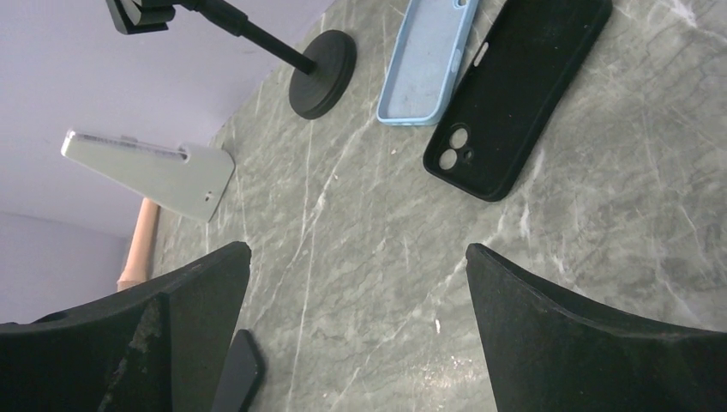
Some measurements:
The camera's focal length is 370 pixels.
point-to-point distance the black case at x=519, y=94–the light-blue phone case at x=426, y=60 (metres): 0.10
the spot at pixel x=31, y=245 compared to the spot at pixel x=283, y=366, nearer: spot at pixel x=283, y=366
the light-blue phone case at x=426, y=60/the black case at x=519, y=94 farther from lens: light-blue phone case
the spot at pixel x=356, y=271 depth from viewpoint (metres): 0.33
the spot at pixel x=456, y=281 depth value (metres): 0.26
the spot at pixel x=99, y=185 depth (from camera) (metres): 0.77
